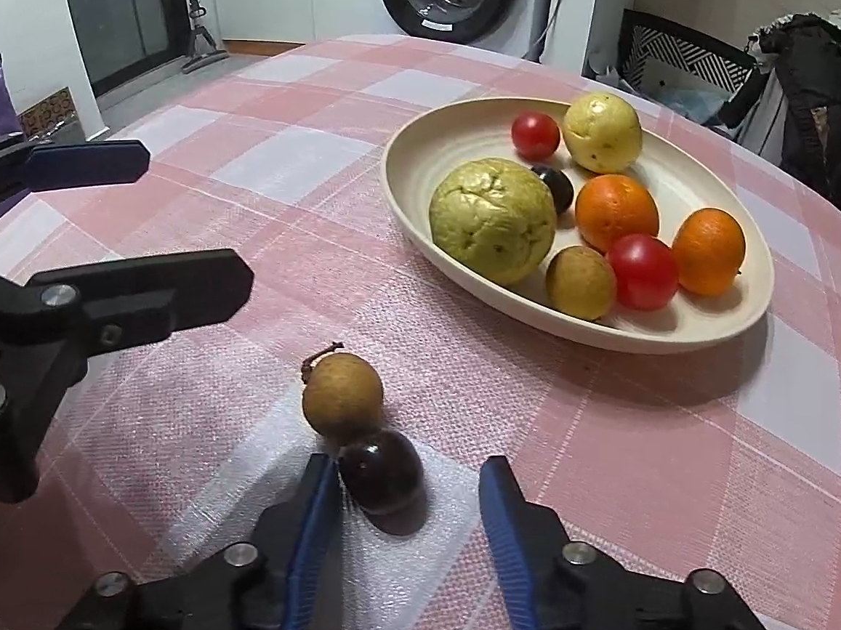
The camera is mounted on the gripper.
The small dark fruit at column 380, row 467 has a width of 0.8 inches.
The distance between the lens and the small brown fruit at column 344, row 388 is 4.8 inches.
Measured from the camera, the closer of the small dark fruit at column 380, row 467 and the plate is the small dark fruit.
